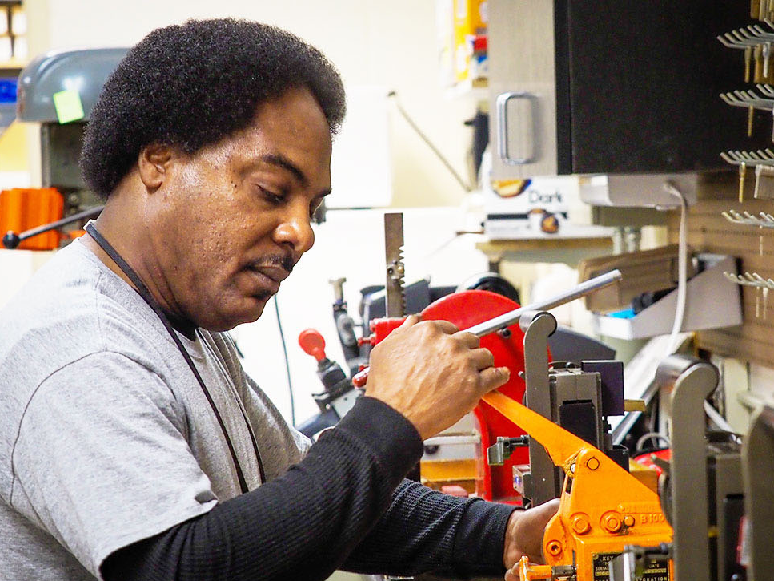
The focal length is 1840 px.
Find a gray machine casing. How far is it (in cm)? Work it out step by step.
Location: (46, 113)
Edge pixels: (66, 211), (67, 50)
Size in pixels = √((67 − 66)² + (211 − 50)²) = 161 px
Actual size ≈ 26.3 cm
Distance = focal length × actual size / size in pixels = 1840 × 26.3 / 161 = 300.6 cm
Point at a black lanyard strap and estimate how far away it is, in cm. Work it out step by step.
Location: (181, 349)
Edge pixels: (92, 221), (262, 481)
Size in pixels = √((262 − 92)² + (481 − 221)²) = 311 px
Actual size ≈ 26.1 cm
Distance = focal length × actual size / size in pixels = 1840 × 26.1 / 311 = 154.4 cm
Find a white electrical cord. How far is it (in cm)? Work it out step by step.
Location: (682, 262)
Edge pixels: (672, 183), (675, 344)
Size in pixels = √((675 − 672)² + (344 − 183)²) = 161 px
Actual size ≈ 22.3 cm
Distance = focal length × actual size / size in pixels = 1840 × 22.3 / 161 = 254.9 cm
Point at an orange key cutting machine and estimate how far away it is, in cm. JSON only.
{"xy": [576, 553], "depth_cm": 163.2}
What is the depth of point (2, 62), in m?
4.102
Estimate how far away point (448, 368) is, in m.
1.547
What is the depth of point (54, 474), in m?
1.384
